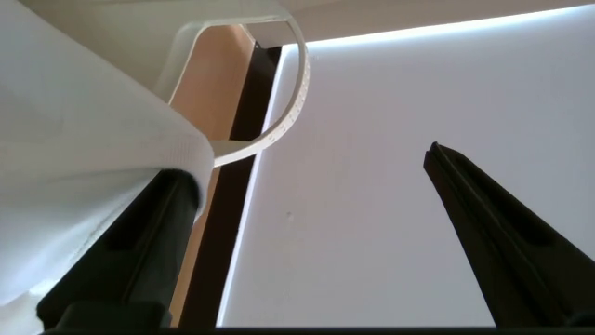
how far away is the surface at (432, 311) from the camera in this shot
Depth: 46.2 cm.
If you stretched a string from the surface at (465, 80) straight to the surface at (432, 311), how long would it be?
My estimate is 41.1 cm.
How far apart, point to point, are the surface at (393, 194) and the surface at (566, 158)?
It comes to 26.3 cm.
Estimate, in the real 3D scene, the distance from the surface at (177, 17) to the surface at (548, 29).
62.7 cm
